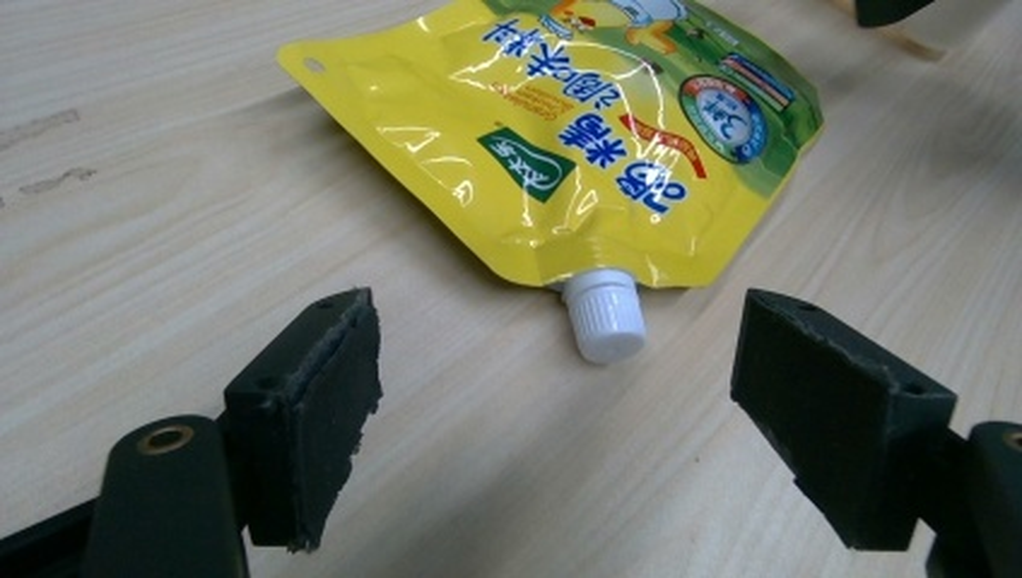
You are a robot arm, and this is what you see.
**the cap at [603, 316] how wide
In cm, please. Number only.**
2.1

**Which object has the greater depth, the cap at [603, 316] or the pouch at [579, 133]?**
pouch

